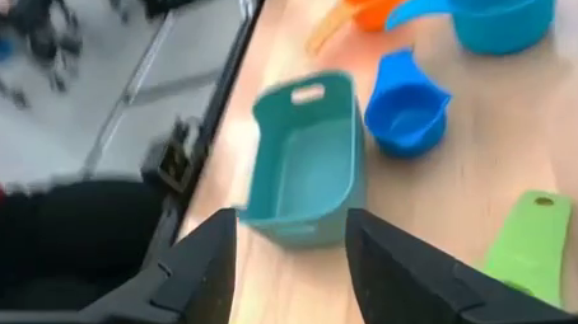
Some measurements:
A string stretched from the table at <222, 276> to the basket at <306, 162> would measure 33 centimetres.
The direct distance between the point at <443, 315> and the green cup at <526, 244> works out to 24 centimetres.
Compared with the table at <222, 276>, the green cup at <526, 244> is farther from the lens by 19 centimetres.
Measured from the camera, the point at <512, 94> is 36 centimetres away.
